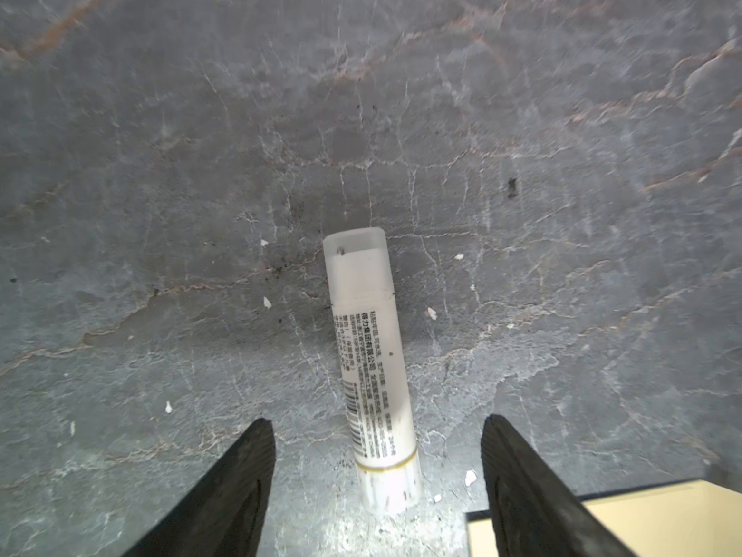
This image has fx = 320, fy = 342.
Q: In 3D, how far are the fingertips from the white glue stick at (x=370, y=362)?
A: 26 millimeters
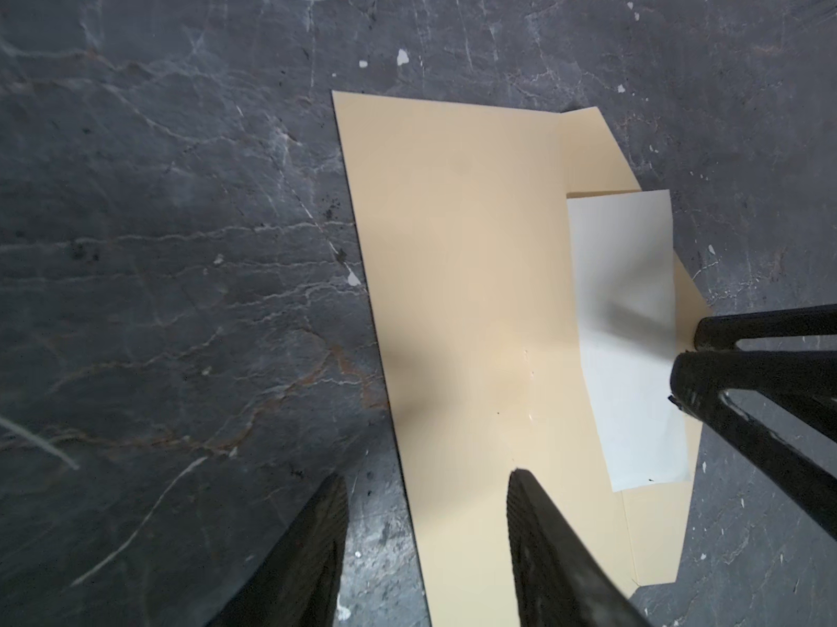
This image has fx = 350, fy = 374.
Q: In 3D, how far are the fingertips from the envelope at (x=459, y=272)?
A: 72 millimeters
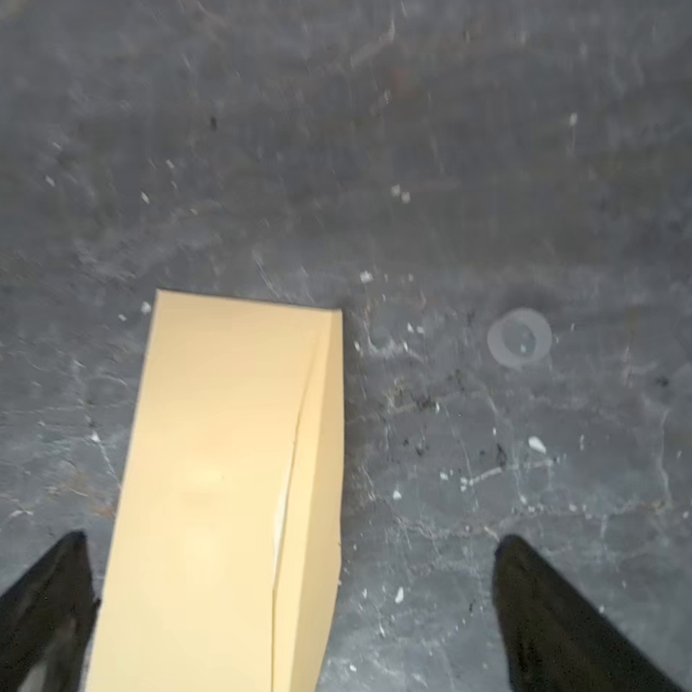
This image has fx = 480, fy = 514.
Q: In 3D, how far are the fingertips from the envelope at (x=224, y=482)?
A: 192 millimeters
